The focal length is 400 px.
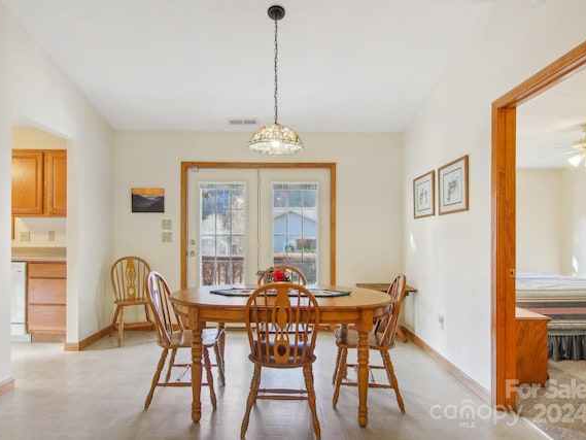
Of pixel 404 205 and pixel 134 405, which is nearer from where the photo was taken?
pixel 134 405

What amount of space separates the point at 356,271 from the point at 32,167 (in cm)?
386

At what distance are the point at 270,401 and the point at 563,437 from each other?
175 cm

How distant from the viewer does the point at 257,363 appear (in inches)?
89.0

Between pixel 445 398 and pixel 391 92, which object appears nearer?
pixel 445 398

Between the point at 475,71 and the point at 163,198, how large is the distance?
11.3 ft

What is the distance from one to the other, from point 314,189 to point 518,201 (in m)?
4.34

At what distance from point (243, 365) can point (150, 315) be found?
1655 mm

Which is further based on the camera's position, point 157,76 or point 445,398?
point 157,76

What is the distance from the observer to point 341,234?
15.6ft

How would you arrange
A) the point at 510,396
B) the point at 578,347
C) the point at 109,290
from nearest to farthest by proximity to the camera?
the point at 510,396
the point at 578,347
the point at 109,290

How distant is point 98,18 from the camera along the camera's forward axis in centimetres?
294

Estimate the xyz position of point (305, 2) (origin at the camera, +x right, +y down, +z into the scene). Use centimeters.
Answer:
(9, -154, 280)

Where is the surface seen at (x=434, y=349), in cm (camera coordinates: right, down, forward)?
(131, 120, 370)

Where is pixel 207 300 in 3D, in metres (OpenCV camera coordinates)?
(-0.55, 0.52, 2.52)

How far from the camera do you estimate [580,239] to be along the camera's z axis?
256 inches

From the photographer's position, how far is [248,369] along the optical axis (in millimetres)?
3340

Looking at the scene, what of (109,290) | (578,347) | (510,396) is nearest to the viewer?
(510,396)

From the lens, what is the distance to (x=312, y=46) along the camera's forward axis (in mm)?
3262

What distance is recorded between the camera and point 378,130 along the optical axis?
4726mm

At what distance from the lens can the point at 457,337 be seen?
10.5 ft

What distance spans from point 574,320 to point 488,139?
6.64 feet

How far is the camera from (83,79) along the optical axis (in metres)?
3.72
